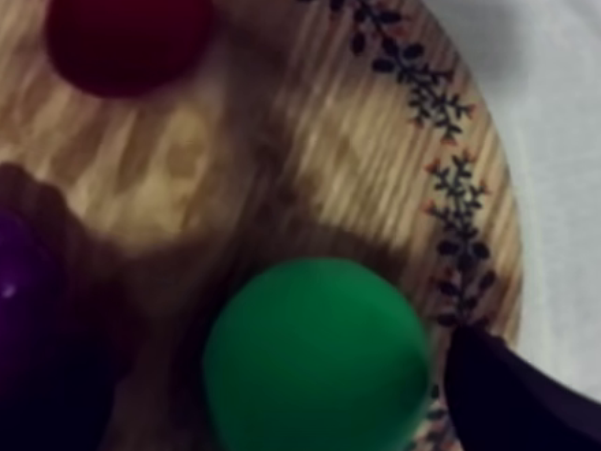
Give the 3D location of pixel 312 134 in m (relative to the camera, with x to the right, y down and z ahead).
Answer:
(0.003, -0.026, 0.150)

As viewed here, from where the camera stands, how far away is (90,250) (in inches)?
5.75

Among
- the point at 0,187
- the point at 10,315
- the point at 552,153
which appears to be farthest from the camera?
the point at 552,153

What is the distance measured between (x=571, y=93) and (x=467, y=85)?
0.046 metres

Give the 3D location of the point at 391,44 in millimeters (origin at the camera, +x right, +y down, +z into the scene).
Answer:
(27, -54, 150)

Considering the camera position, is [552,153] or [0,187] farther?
[552,153]

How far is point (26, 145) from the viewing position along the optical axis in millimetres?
140

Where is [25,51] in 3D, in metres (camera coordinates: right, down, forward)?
(-0.082, -0.052, 0.137)

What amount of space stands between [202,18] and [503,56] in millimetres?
96

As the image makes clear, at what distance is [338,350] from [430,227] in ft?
0.168

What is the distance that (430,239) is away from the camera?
0.155 m

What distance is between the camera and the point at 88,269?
0.480 feet

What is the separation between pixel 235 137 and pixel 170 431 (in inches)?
3.63

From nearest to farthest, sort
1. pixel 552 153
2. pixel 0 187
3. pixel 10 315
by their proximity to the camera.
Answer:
pixel 10 315 → pixel 0 187 → pixel 552 153

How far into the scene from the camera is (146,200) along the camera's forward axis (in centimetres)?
14.7

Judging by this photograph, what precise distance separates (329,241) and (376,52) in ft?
0.188

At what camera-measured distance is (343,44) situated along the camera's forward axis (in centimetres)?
14.9

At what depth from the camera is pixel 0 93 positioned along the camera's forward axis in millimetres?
137

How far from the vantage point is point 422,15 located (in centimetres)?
15.1

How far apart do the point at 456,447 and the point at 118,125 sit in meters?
0.145

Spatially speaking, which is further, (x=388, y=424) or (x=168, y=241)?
(x=168, y=241)

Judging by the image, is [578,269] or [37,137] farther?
[578,269]

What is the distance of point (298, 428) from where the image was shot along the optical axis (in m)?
0.125
